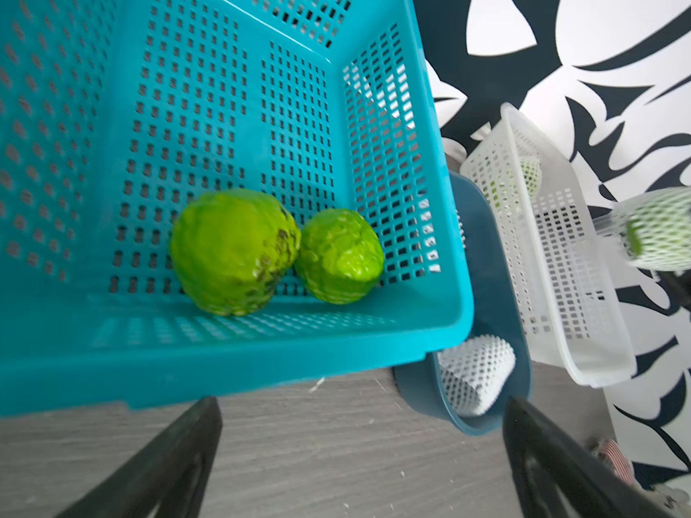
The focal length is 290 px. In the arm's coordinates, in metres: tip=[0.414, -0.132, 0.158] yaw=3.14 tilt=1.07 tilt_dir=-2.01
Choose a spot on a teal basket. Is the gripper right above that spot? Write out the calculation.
Teal basket: pixel (202, 360)
Spot straight below the gripper: (232, 405)
Offset right in the image ≈ -0.043 m
Offset up in the image ≈ 0.016 m
Image right, in the arm's axes = (cos(yaw), sin(yaw)) = (cos(3.14), sin(3.14)) = (-1.000, 0.002)
Image up, in the arm's axes = (-sin(yaw), cos(yaw)) = (-0.002, -1.000)
Move = offset right × image right + offset up × image up = -0.043 × (-1.000, 0.002) + 0.016 × (-0.002, -1.000) = (0.043, -0.016) m
Target = tip + move = (0.414, -0.132) + (0.043, -0.016) = (0.457, -0.148) m
Distance to move = √(0.043² + (-0.016)²) = 0.046 m
Lined up (within 0.02 m)? 0.046 ≥ 0.02, so no
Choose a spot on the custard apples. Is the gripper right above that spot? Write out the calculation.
Custard apples: pixel (234, 251)
Spot straight below the gripper: (232, 405)
Offset right in the image ≈ -0.032 m
Offset up in the image ≈ 0.071 m
Image right, in the arm's axes = (cos(yaw), sin(yaw)) = (cos(3.14), sin(3.14)) = (-1.000, 0.002)
Image up, in the arm's axes = (-sin(yaw), cos(yaw)) = (-0.002, -1.000)
Move = offset right × image right + offset up × image up = -0.032 × (-1.000, 0.002) + 0.071 × (-0.002, -1.000) = (0.032, -0.071) m
Target = tip + move = (0.414, -0.132) + (0.032, -0.071) = (0.446, -0.203) m
Distance to move = √(0.032² + (-0.071)²) = 0.078 m
Lined up (within 0.02 m)? 0.078 ≥ 0.02, so no
